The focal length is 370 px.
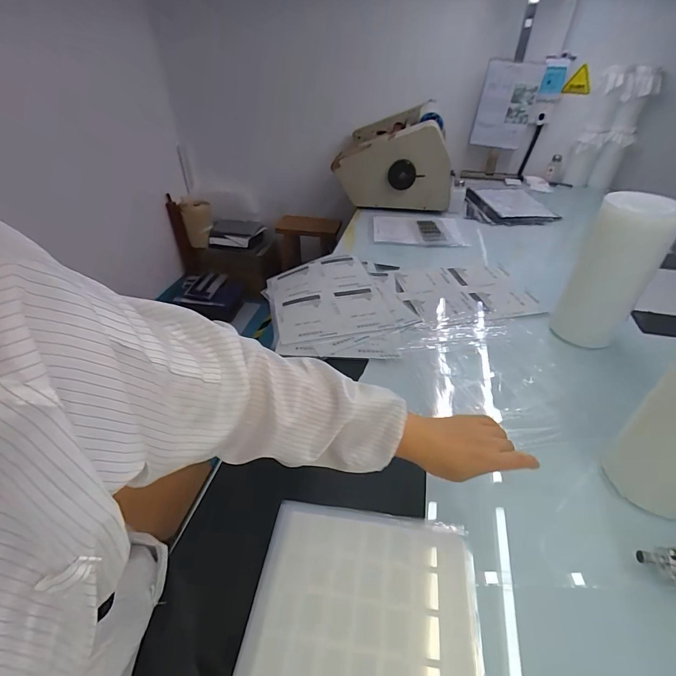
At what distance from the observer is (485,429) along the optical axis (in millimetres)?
448

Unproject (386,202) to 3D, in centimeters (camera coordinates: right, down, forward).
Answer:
(19.3, -53.4, 146.9)

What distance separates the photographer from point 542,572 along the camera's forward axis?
1.476ft

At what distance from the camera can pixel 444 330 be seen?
0.847m

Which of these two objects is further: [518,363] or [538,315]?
[538,315]

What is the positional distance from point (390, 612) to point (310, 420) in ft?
0.761

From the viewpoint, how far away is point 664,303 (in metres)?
1.148

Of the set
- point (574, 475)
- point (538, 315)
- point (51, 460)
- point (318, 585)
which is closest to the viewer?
point (51, 460)

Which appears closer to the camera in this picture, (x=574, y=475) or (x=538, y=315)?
(x=574, y=475)

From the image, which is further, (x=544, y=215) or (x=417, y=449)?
(x=544, y=215)

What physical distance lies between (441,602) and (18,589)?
1.275ft

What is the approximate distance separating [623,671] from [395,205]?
55.49 inches

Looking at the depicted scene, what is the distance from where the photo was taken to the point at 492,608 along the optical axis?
0.436 metres

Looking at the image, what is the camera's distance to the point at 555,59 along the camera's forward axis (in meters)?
1.606

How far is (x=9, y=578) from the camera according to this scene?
171mm

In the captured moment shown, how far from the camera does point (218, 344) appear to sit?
1.033 feet

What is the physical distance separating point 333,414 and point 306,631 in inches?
9.03

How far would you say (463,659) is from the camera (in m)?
0.365

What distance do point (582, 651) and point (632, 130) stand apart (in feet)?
7.031

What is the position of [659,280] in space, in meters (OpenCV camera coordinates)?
(0.995, -0.178, 1.137)

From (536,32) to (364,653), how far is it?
2.158 meters

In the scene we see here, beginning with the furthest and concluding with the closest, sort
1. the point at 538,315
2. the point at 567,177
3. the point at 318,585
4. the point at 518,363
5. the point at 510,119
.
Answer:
the point at 567,177
the point at 510,119
the point at 538,315
the point at 518,363
the point at 318,585

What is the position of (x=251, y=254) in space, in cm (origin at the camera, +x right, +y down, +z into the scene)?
(-53.6, -51.4, 231.6)
